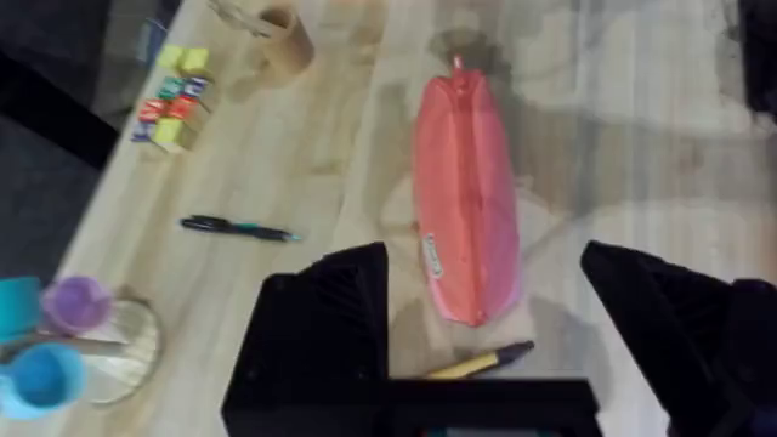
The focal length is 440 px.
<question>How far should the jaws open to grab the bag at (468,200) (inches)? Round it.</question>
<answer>3 in wide.</answer>
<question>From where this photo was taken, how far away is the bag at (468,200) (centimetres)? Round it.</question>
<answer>Close to 35 cm.</answer>
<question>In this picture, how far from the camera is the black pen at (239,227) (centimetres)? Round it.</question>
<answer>It's about 48 cm away.</answer>
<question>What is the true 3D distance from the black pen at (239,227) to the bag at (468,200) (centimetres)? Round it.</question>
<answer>Close to 26 cm.</answer>
